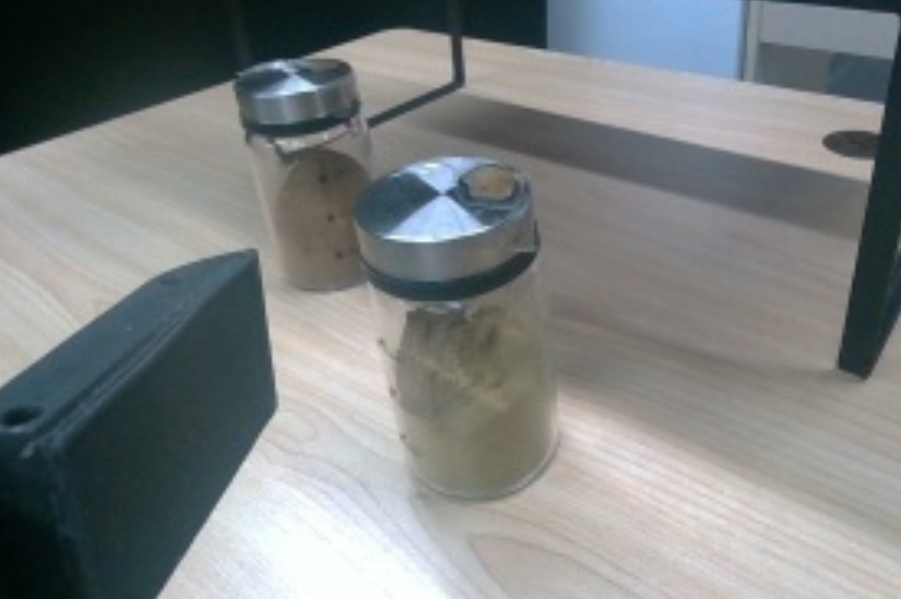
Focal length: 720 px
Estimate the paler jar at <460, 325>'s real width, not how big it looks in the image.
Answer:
2.7 in
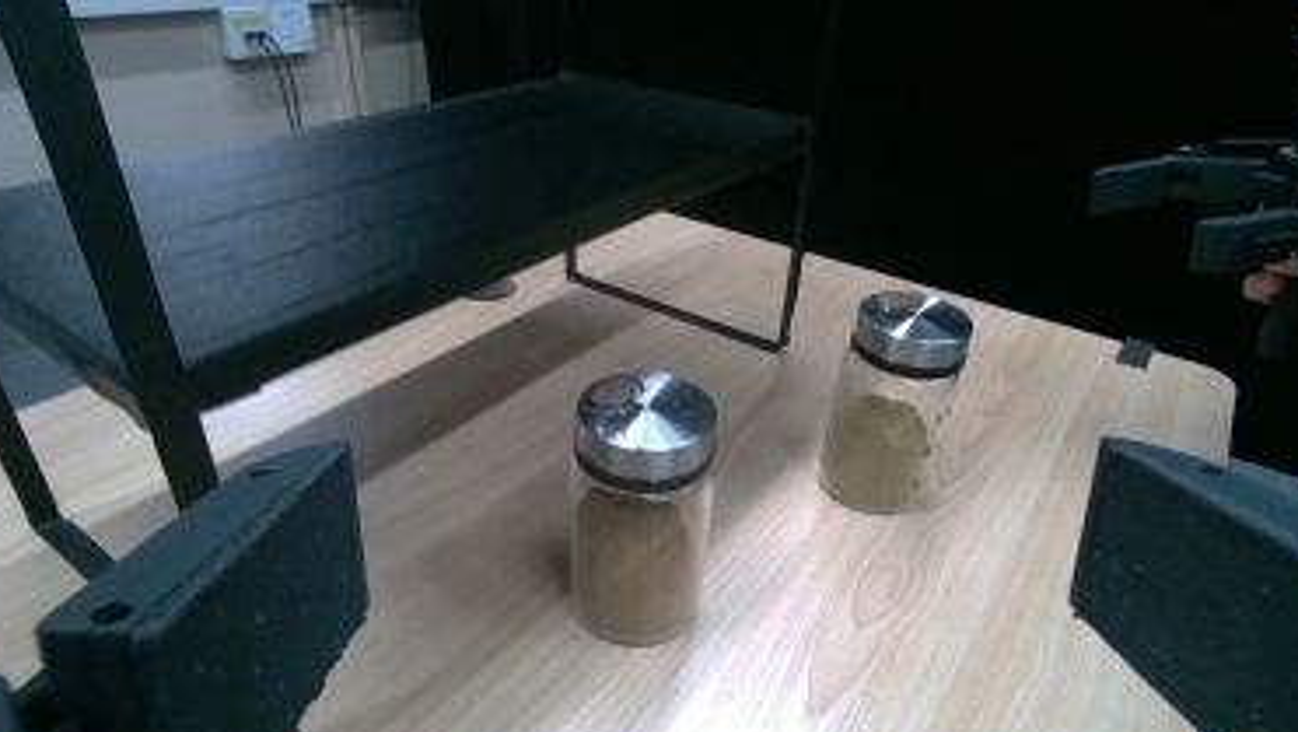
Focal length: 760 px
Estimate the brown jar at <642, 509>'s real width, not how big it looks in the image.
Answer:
2.8 in
